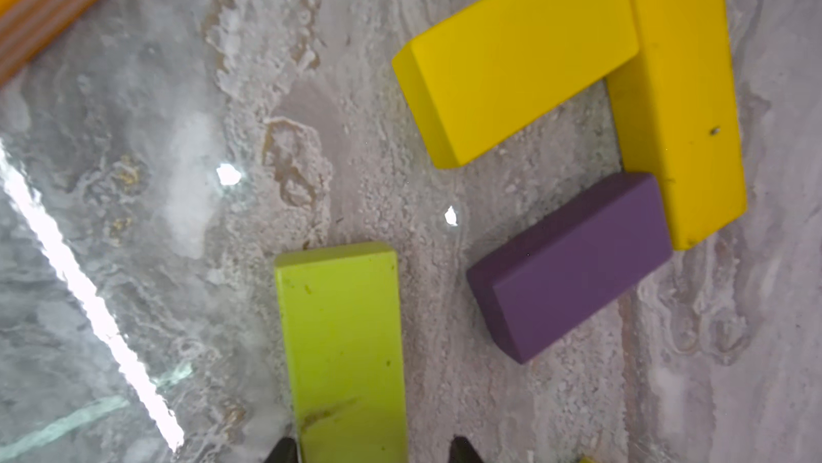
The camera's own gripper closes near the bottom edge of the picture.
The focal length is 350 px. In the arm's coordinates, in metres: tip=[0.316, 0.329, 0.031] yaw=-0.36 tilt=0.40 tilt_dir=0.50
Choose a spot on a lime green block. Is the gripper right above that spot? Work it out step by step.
Lime green block: pixel (342, 365)
Where the gripper would land: (371, 458)
Offset right in the image ≈ -0.008 m
Offset up in the image ≈ 0.027 m
Image right, in the arm's axes = (cos(yaw), sin(yaw)) = (cos(-0.36), sin(-0.36)) = (0.936, -0.352)
Image up, in the arm's axes = (-sin(yaw), cos(yaw)) = (0.352, 0.936)
Move = offset right · image right + offset up · image up = -0.008 · (0.936, -0.352) + 0.027 · (0.352, 0.936) = (0.002, 0.028) m
Goal = tip + move = (0.316, 0.329) + (0.002, 0.028) = (0.318, 0.357) m
Length of the move = √(0.002² + 0.028²) = 0.028 m
Lined up (within 0.02 m)? 0.028 ≥ 0.02, so no
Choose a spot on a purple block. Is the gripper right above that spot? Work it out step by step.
Purple block: pixel (569, 264)
Where the gripper would land: (371, 458)
Offset right in the image ≈ 0.059 m
Offset up in the image ≈ 0.049 m
Image right, in the arm's axes = (cos(yaw), sin(yaw)) = (cos(-0.36), sin(-0.36)) = (0.936, -0.352)
Image up, in the arm's axes = (-sin(yaw), cos(yaw)) = (0.352, 0.936)
Move = offset right · image right + offset up · image up = 0.059 · (0.936, -0.352) + 0.049 · (0.352, 0.936) = (0.072, 0.025) m
Goal = tip + move = (0.316, 0.329) + (0.072, 0.025) = (0.388, 0.354) m
Length of the move = √(0.072² + 0.025²) = 0.076 m
Lined up (within 0.02 m)? 0.076 ≥ 0.02, so no
